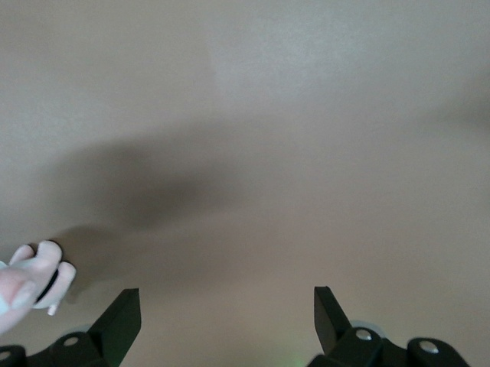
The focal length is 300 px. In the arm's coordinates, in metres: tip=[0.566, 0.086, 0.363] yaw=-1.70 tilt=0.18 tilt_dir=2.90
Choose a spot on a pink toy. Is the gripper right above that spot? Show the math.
Pink toy: pixel (26, 277)
Where the gripper would land: (242, 157)
Gap right in the picture ≈ -0.333 m
Gap up in the picture ≈ -0.159 m
Picture right, in the arm's axes = (cos(yaw), sin(yaw)) = (cos(-1.70), sin(-1.70)) = (-0.129, -0.992)
Picture up, in the arm's axes = (-sin(yaw), cos(yaw)) = (0.992, -0.129)
Move = gap right · picture right + gap up · picture up = -0.333 · (-0.129, -0.992) + (-0.159) · (0.992, -0.129) = (-0.115, 0.351) m
New position = tip + move = (0.566, 0.086) + (-0.115, 0.351) = (0.451, 0.437) m
Length of the move = √((-0.115)² + 0.351²) = 0.369 m
Lined up (within 0.02 m)? 0.369 ≥ 0.02, so no
